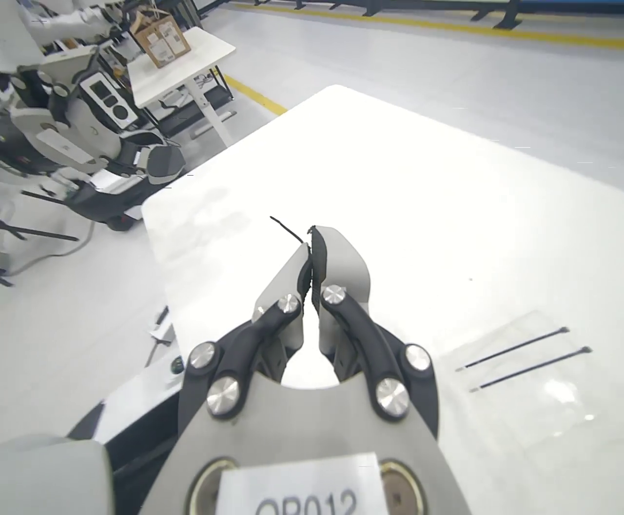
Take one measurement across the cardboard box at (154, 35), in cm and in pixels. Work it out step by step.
Real span ~ 23.1 cm
Edge pixels: (140, 45), (175, 21)
Span in pixels = sqrt((175 - 140)**2 + (45 - 21)**2) = 42 px
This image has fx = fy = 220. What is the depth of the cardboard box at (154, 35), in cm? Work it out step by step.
Distance from the camera = focal length * real span / span in pixels = 220 * 23.1 / 42 = 121.0 cm
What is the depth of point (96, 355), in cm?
115.6
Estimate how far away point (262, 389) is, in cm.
6.4
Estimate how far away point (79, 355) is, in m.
1.183
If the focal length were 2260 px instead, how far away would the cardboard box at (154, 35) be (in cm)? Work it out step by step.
Distance from the camera = focal length * real span / span in pixels = 2260 * 23.1 / 42 = 1243.0 cm
